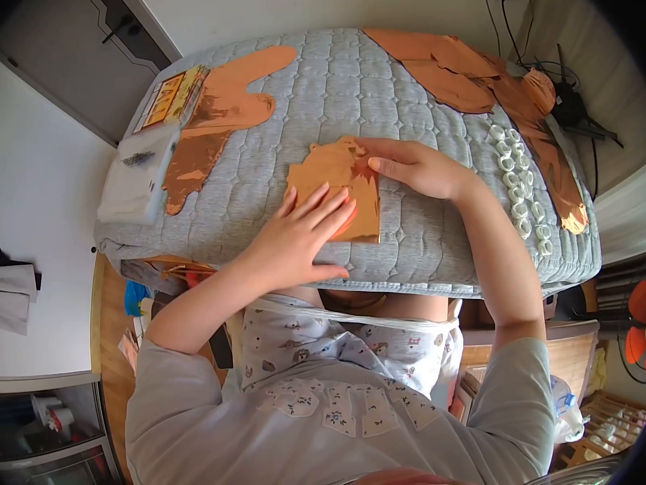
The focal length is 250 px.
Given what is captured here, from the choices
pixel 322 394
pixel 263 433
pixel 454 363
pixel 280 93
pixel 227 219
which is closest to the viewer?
pixel 263 433

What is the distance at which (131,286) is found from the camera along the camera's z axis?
3.199ft

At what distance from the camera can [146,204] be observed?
37.6cm

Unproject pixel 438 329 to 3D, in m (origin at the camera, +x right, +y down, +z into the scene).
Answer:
(0.260, 0.190, 0.484)

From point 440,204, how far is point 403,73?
293 mm

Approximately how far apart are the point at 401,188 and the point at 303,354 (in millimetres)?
377

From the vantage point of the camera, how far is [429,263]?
1.080ft

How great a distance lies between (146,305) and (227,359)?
36.1 cm

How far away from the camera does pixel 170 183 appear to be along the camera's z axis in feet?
1.276

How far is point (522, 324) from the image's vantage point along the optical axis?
0.257 meters

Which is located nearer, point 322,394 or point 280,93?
point 322,394

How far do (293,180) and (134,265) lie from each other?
542 millimetres

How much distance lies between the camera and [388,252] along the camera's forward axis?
330 mm

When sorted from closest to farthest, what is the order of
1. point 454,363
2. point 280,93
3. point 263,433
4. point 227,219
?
1. point 263,433
2. point 227,219
3. point 280,93
4. point 454,363

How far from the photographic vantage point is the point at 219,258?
378 millimetres

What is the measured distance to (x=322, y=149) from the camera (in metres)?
0.371

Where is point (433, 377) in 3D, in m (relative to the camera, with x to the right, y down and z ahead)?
(0.259, 0.305, 0.466)

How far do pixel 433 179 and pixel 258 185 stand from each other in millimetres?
254

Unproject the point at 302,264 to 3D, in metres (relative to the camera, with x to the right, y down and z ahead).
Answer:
(-0.026, 0.028, 0.312)

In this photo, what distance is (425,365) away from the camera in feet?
1.485

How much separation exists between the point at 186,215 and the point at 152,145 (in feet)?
0.719

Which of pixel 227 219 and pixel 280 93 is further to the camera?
pixel 280 93

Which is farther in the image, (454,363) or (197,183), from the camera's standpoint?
(454,363)
